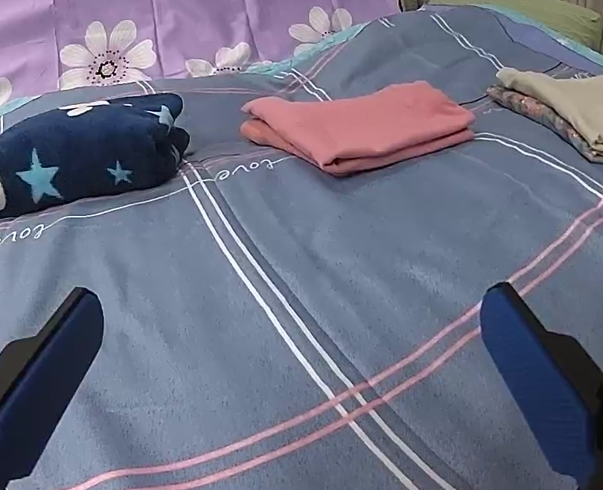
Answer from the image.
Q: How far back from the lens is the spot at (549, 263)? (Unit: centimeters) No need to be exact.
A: Close to 33 cm.
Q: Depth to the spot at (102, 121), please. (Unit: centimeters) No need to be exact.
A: 43 cm, roughly.
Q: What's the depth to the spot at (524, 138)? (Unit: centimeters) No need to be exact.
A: The camera is 47 cm from the spot at (524, 138).
